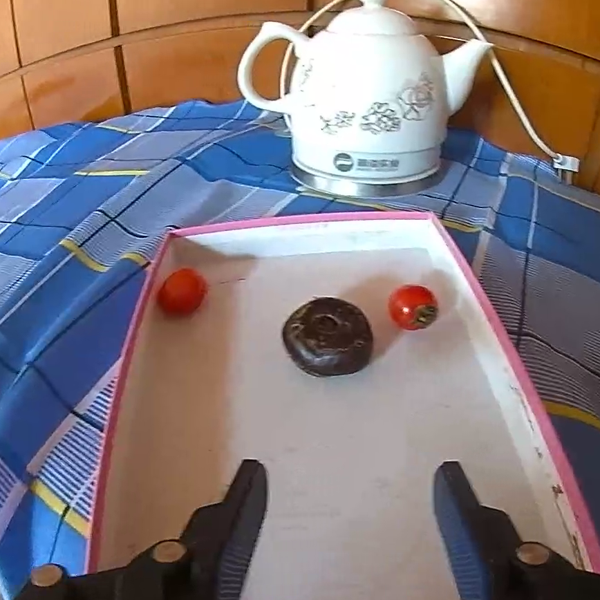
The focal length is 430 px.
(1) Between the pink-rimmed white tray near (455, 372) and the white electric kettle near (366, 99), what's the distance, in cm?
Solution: 23.3
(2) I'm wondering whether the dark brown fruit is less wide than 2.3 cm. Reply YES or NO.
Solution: NO
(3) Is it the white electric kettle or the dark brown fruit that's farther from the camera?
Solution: white electric kettle
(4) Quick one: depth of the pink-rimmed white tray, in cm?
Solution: 22.1
